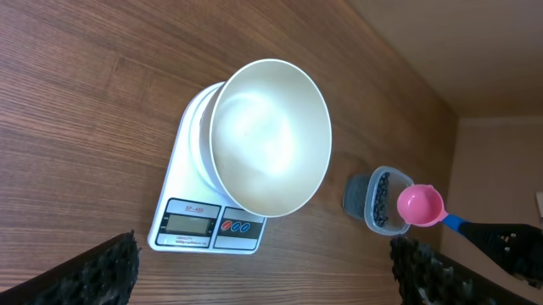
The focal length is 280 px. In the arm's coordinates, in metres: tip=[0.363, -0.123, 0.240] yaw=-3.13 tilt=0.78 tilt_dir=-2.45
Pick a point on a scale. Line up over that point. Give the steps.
Scale: at (202, 224)
Where the gripper would land: (126, 183)
Offset right in the image ≈ 0.080 m
Offset up in the image ≈ -0.053 m
Image right, in the arm's axes = (cos(yaw), sin(yaw)) = (cos(-3.13), sin(-3.13)) = (-1.000, -0.012)
Image up, in the arm's axes = (-sin(yaw), cos(yaw)) = (0.012, -1.000)
Move = offset right × image right + offset up × image up = 0.080 × (-1.000, -0.012) + (-0.053) × (0.012, -1.000) = (-0.081, 0.052) m
New position = tip + move = (0.363, -0.123) + (-0.081, 0.052) = (0.282, -0.071) m
Distance to move = √((-0.081)² + 0.052²) = 0.096 m
Lined up before moving (within 0.02 m)? 0.096 ≥ 0.02, so no
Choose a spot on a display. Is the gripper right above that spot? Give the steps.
Display: at (181, 224)
Where the gripper would land: (126, 183)
Offset right in the image ≈ 0.055 m
Offset up in the image ≈ -0.048 m
Image right, in the arm's axes = (cos(yaw), sin(yaw)) = (cos(-3.13), sin(-3.13)) = (-1.000, -0.012)
Image up, in the arm's axes = (-sin(yaw), cos(yaw)) = (0.012, -1.000)
Move = offset right × image right + offset up × image up = 0.055 × (-1.000, -0.012) + (-0.048) × (0.012, -1.000) = (-0.056, 0.047) m
New position = tip + move = (0.363, -0.123) + (-0.056, 0.047) = (0.307, -0.076) m
Distance to move = √((-0.056)² + 0.047²) = 0.073 m
Lined up (within 0.02 m)? 0.073 ≥ 0.02, so no
